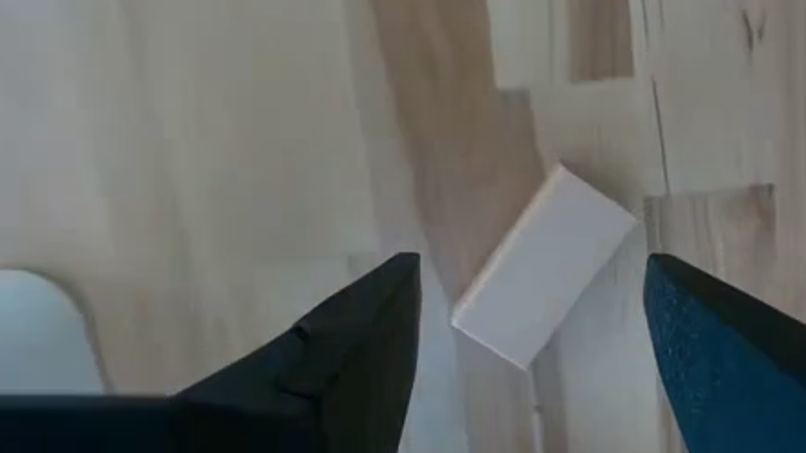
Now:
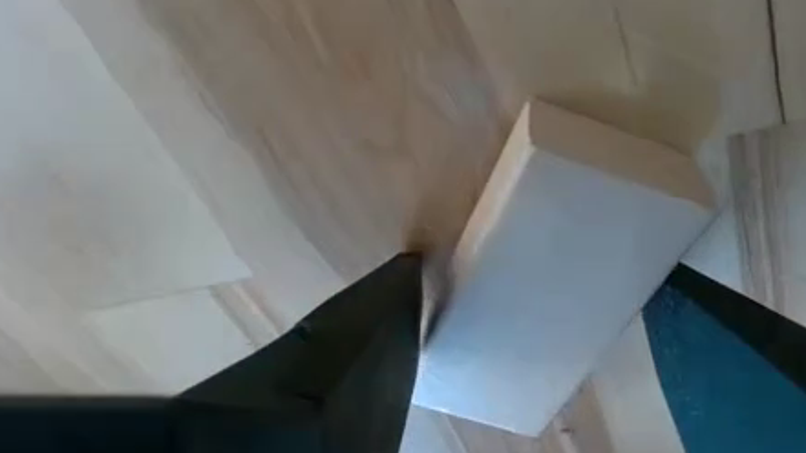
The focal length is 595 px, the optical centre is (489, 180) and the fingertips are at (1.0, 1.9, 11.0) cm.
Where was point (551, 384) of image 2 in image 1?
[536, 331]
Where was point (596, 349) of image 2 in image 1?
[565, 309]
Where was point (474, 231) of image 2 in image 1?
[522, 222]
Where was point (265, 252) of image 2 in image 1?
[394, 235]
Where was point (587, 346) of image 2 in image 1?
[559, 306]
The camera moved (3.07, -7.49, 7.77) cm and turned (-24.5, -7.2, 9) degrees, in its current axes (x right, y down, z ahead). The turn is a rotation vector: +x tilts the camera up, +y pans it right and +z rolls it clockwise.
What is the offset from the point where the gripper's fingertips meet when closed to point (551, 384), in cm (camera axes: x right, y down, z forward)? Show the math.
In image 1: (536, 331)
Lens distortion: small
Corrected for the turn = (536, 331) rotated by (24.5, 7.2, -9) degrees = (615, 58)
Disparity in y = 58 - 384 = -326 px
Pixels from centre = 58 - 180 = -122 px
Depth = (focal length × move down - pixels from centre × move ahead) / disparity = (595 × (-7.49) - (-122) × 7.77) / (-326) = (-4456.55 - (-947.94)) / (-326) = -3508.61 / (-326) = 10.8 cm
Right of the camera = (x - centre x) × depth / focal length = (551 - 489) × 10.8 / 595 = 1.1 cm
Down from the camera = (y - centre y) × depth / focal length = (384 - 180) × 10.8 / 595 = 3.7 cm
Offset = (right, down, depth) - fingertips = (1.1, 3.7, 10.8) - (1.0, 1.9, 11.0) = (0.1, 1.8, -0.2) cm
Between the fingers? maybe
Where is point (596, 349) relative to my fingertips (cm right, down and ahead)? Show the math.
In image 1: (565, 309)
Lens distortion: small
Corrected for the turn = (565, 309) rotated by (24.5, 7.2, -9) degrees = (643, 31)
Disparity in y = 31 - 349 = -318 px
Pixels from centre = 31 - 180 = -149 px
Depth = (focal length × move down - pixels from centre × move ahead) / disparity = (595 × (-7.49) - (-149) × 7.77) / (-318) = (-4456.55 - (-1157.73)) / (-318) = -3298.82 / (-318) = 10.4 cm
Right of the camera = (x - centre x) × depth / focal length = (596 - 489) × 10.4 / 595 = 1.9 cm
Down from the camera = (y - centre y) × depth / focal length = (349 - 180) × 10.4 / 595 = 3.0 cm
Offset = (right, down, depth) - fingertips = (1.9, 3.0, 10.4) - (1.0, 1.9, 11.0) = (0.9, 1.1, -0.6) cm
Between the fingers? yes
